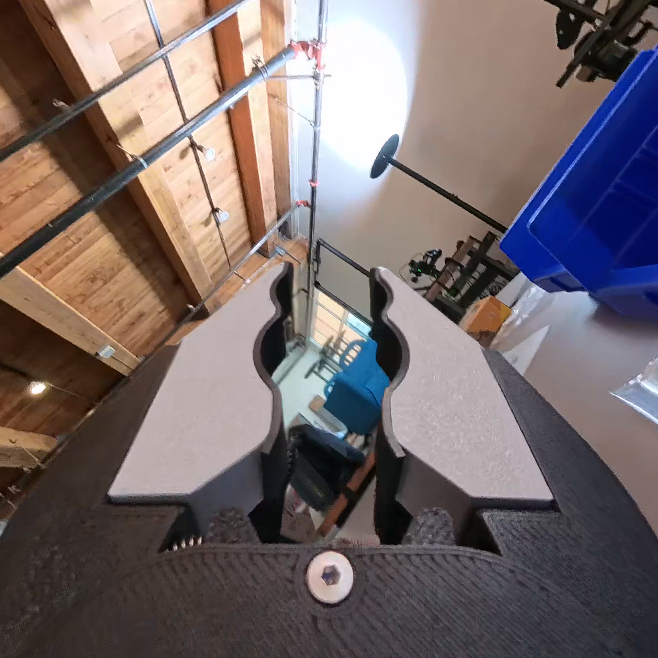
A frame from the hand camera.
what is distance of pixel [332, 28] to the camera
It's roughly 2.95 m from the lens.
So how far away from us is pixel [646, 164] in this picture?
Approximately 0.22 m.
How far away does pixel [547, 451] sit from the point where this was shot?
Around 0.07 m.
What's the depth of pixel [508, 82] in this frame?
Maybe 2.50 m.
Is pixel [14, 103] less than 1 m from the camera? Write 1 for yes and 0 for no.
0
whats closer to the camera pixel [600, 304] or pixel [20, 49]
Pixel [600, 304], I think.
